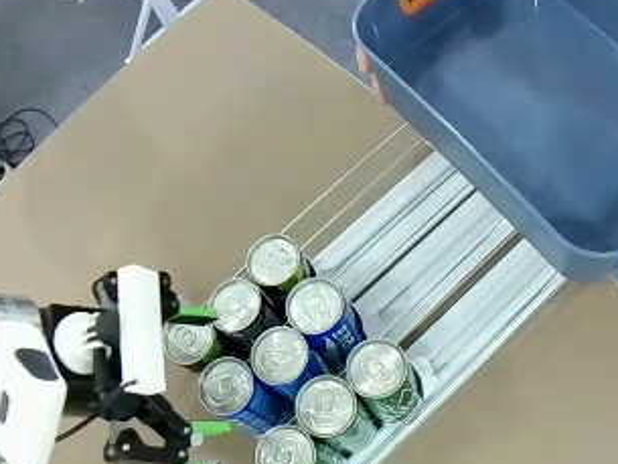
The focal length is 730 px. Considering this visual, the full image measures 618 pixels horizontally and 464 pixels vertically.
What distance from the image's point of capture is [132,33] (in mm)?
2272

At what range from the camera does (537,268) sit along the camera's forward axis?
727 millimetres

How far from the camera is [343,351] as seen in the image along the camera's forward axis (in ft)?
2.14

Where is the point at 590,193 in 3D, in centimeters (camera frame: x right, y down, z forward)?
(22.2, -3.3, 54.8)

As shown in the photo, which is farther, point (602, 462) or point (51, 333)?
point (602, 462)

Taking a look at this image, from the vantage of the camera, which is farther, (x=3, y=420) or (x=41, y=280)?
(x=41, y=280)

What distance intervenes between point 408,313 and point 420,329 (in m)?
0.02

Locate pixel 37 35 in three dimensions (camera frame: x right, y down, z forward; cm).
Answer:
(-97.0, -69.6, 240.4)

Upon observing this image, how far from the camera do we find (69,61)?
2.30m

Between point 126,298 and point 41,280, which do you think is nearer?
point 126,298

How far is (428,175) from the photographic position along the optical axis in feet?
2.64

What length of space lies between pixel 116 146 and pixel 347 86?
31.5cm

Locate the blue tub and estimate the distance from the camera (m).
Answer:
(554,84), 0.590 m

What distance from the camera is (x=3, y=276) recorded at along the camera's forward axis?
0.91 m

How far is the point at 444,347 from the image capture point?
719 millimetres

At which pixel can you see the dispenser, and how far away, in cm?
(432,256), 76.3 cm

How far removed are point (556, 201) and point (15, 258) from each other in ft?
2.27

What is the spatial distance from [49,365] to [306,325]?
0.842 ft

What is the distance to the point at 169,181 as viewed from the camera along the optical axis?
0.90m
